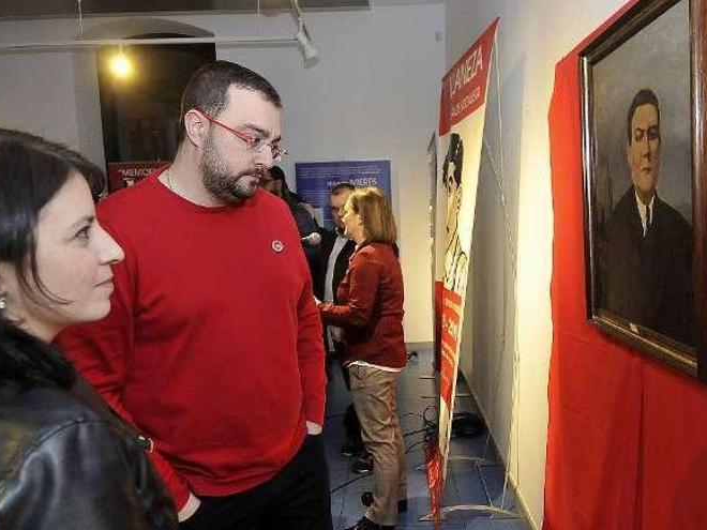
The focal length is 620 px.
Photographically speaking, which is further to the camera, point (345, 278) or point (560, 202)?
point (345, 278)

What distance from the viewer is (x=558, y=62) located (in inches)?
80.2

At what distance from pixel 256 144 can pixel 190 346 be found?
49cm

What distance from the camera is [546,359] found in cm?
234

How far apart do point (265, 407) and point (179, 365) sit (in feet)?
0.76

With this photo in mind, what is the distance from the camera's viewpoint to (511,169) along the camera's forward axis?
9.58 feet

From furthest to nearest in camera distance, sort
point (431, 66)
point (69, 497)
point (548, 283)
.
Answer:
1. point (431, 66)
2. point (548, 283)
3. point (69, 497)

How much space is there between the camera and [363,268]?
110 inches

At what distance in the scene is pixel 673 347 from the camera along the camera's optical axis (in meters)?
1.28

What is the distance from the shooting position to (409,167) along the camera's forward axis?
618 cm

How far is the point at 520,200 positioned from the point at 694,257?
5.22ft

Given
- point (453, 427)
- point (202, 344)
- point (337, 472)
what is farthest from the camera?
point (453, 427)

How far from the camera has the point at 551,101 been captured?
2134mm

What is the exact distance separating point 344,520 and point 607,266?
1934mm

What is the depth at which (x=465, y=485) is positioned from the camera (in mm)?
3299

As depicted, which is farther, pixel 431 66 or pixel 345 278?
pixel 431 66

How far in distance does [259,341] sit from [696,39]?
1.07 metres

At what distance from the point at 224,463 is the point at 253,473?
0.08 m

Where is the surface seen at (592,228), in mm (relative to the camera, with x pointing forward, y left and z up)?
(1701, -655, 100)

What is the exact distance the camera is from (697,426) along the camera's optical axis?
123cm

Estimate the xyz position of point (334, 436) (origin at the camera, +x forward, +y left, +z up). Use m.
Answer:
(4.03, 0.12, -1.12)

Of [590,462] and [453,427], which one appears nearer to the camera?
[590,462]

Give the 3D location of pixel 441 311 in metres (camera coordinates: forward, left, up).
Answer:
(3.02, -0.43, -0.23)
